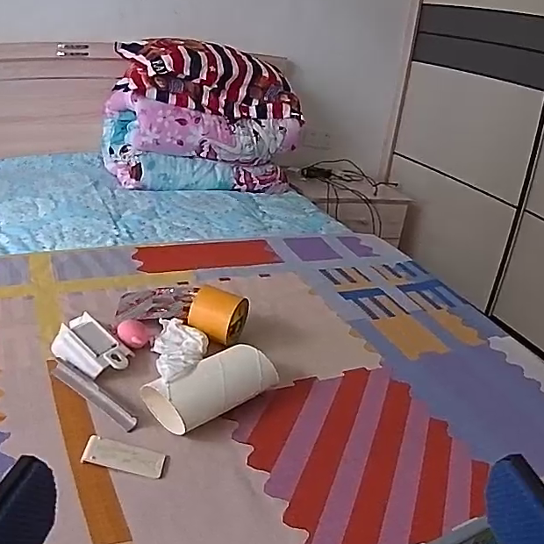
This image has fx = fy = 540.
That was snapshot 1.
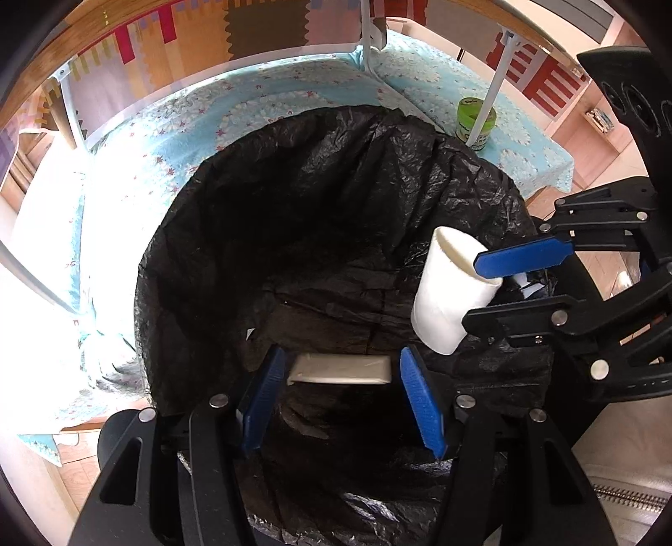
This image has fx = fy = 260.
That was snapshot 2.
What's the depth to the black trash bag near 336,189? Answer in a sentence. From the look of it, the black trash bag near 336,189 is 17.0 centimetres from the camera.
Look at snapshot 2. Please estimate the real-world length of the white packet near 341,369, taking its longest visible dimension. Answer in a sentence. Based on the photo, the length of the white packet near 341,369 is estimated at 4.8 centimetres.
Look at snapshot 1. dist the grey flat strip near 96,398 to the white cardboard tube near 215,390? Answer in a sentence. The estimated distance from the white cardboard tube near 215,390 to the grey flat strip near 96,398 is 9.5 centimetres.
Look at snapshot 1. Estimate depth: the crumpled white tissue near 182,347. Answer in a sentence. Looking through the camera, the crumpled white tissue near 182,347 is about 45.6 centimetres away.
